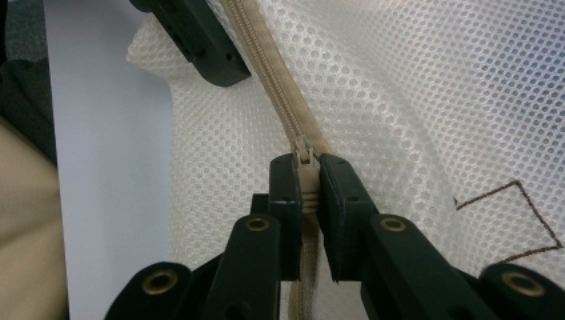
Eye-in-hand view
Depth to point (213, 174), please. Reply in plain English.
Looks like 0.123 m.
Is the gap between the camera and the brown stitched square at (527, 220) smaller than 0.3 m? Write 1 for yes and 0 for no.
1
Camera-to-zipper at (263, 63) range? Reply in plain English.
Estimated at 0.094 m.
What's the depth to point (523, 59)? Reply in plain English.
Close to 0.147 m.
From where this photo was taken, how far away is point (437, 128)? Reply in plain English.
It's 0.153 m away.
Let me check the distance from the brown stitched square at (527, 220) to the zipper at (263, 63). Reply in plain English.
Approximately 0.142 m.
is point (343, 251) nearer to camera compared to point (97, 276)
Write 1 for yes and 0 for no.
1
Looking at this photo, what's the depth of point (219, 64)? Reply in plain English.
Close to 0.114 m.
